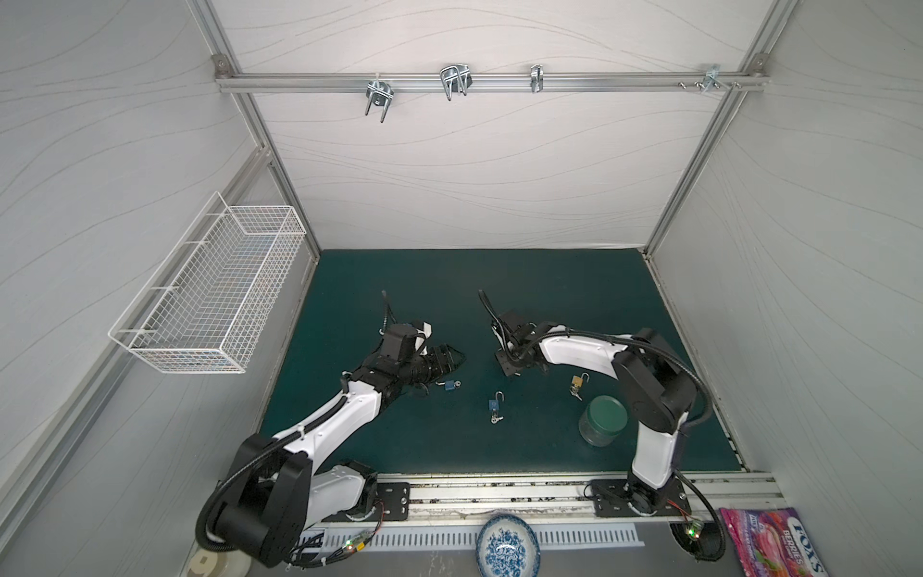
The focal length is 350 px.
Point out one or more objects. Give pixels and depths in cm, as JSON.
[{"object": "pink Fox's candy bag", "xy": [768, 542], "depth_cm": 69.2}, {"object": "metal bolt clamp", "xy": [713, 73], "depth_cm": 78.3}, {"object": "green lidded jar", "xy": [605, 416], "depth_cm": 76.9}, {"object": "blue white patterned plate", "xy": [507, 545], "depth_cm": 69.5}, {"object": "small metal bracket", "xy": [536, 82], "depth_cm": 79.8}, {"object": "aluminium crossbar rail", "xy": [225, 81], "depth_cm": 78.3}]
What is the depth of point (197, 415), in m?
0.716
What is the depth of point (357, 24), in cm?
75.8
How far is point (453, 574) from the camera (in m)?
0.676
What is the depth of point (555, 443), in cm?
83.6
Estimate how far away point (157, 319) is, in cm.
59.6
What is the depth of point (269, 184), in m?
1.001
